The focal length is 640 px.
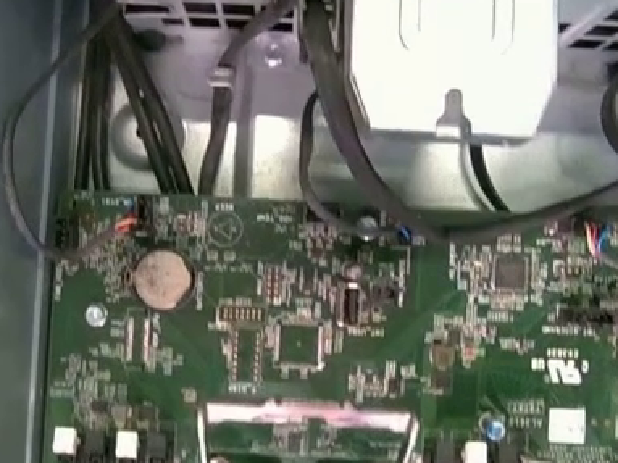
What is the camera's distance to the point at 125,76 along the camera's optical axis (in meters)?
0.235

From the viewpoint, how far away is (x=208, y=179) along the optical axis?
0.237 metres

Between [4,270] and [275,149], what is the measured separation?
0.345 feet

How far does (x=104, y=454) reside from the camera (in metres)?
0.207

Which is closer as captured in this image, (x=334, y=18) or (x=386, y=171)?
(x=334, y=18)

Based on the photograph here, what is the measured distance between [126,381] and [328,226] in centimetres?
9.0

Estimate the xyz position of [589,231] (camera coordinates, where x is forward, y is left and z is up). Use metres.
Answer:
(0.215, -0.092, 0.000)

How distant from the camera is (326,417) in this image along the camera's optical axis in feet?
0.738

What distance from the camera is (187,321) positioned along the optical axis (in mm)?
224

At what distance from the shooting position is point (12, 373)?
199mm

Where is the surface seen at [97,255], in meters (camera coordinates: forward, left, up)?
(0.224, 0.075, -0.009)

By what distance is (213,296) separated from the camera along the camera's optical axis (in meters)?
0.225

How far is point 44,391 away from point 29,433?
0.049 feet

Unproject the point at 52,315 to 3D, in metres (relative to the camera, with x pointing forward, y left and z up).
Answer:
(0.222, 0.091, -0.030)

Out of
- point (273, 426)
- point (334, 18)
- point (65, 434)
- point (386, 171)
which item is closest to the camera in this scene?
point (334, 18)

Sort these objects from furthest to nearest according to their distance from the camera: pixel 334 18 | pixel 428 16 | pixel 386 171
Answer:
pixel 386 171
pixel 334 18
pixel 428 16

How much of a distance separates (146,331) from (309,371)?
0.059 m

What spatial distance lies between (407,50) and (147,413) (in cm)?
15.1

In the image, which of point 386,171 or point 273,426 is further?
point 386,171

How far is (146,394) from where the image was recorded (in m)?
0.222

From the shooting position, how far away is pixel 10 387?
0.649 feet

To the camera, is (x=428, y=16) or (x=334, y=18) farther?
(x=334, y=18)

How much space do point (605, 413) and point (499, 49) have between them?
147 mm
